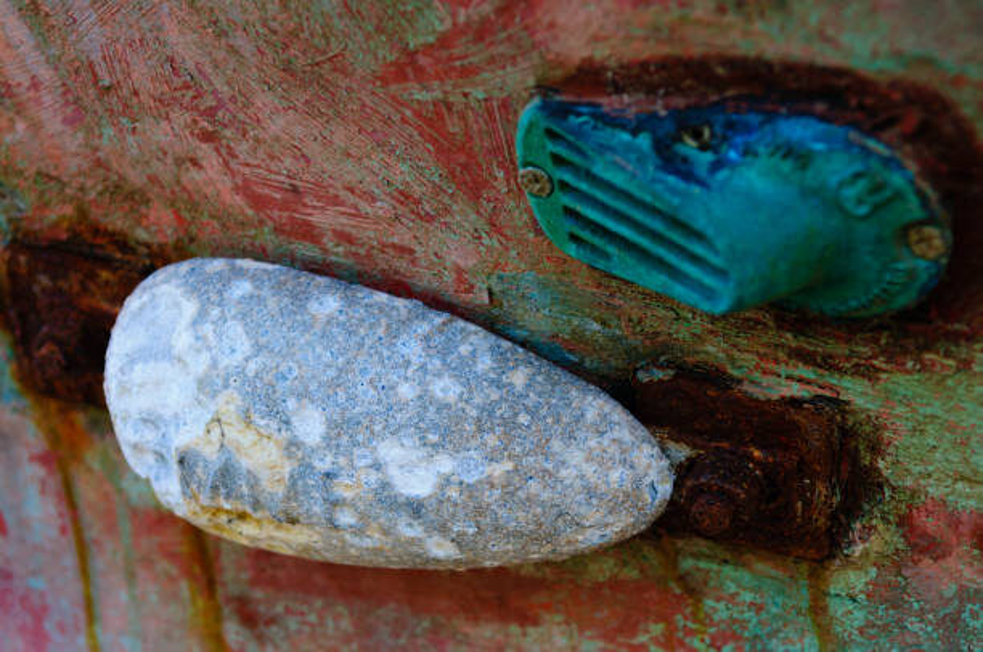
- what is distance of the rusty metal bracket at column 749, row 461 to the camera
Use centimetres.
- 35.6 centimetres, roughly.
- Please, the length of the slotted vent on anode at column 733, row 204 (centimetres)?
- My estimate is 11.4 centimetres.
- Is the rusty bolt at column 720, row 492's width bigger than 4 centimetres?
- no
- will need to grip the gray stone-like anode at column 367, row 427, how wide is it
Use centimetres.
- 8.1 centimetres
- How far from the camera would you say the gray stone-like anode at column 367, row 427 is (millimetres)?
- Looks like 351 millimetres.
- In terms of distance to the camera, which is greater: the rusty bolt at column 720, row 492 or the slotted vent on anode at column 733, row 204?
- The rusty bolt sits farther back.
